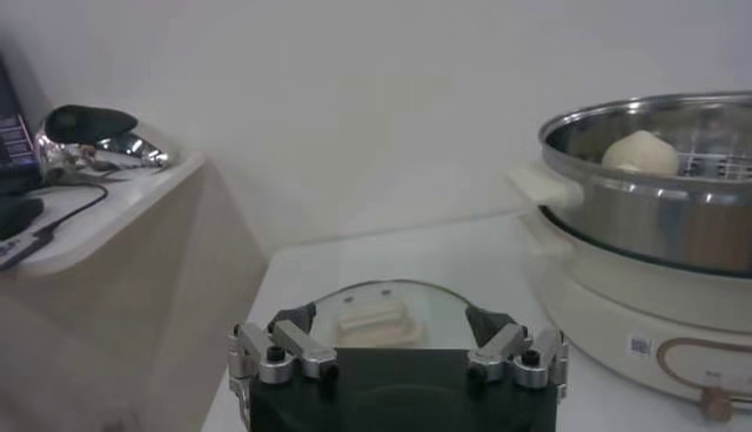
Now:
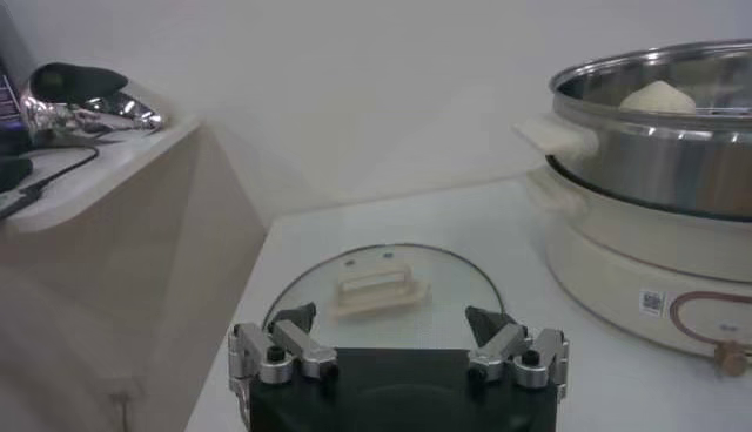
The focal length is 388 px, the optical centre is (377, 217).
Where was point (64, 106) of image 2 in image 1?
[75, 146]
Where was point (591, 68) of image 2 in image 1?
[577, 117]
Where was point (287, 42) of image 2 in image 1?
[290, 85]
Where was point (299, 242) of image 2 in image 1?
[298, 276]
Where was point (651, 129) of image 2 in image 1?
[632, 186]
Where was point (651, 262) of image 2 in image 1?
[637, 308]
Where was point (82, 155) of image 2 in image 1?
[92, 195]
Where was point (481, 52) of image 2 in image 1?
[475, 95]
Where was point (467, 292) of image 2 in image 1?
[462, 331]
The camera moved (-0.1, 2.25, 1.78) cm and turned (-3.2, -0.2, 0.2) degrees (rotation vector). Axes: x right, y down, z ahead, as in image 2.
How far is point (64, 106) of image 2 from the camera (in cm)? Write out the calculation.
Same point in image 1: (75, 146)
Lens distortion: small
Without the rotation = (75, 146) rotated by (3.2, 0.2, -0.2) degrees = (73, 125)
Shift in y = 125 - 106 = 19 px
Pixels from centre = 125 - 217 = -92 px
Depth = (focal length * move down - pixels from centre * move ahead) / shift = (388 * 2.25 - (-92) * 1.78) / 19 = (873 - (-163.76)) / 19 = 1036.76 / 19 = 54.6 cm
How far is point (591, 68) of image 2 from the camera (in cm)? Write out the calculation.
Same point in image 1: (577, 117)
Lens distortion: small
Without the rotation = (577, 117) rotated by (3.2, 0.2, -0.2) degrees = (582, 93)
Shift in y = 93 - 68 = 25 px
Pixels from centre = 93 - 217 = -124 px
Depth = (focal length * move down - pixels from centre * move ahead) / shift = (388 * 2.25 - (-124) * 1.78) / 25 = (873 - (-220.72)) / 25 = 1093.72 / 25 = 43.7 cm
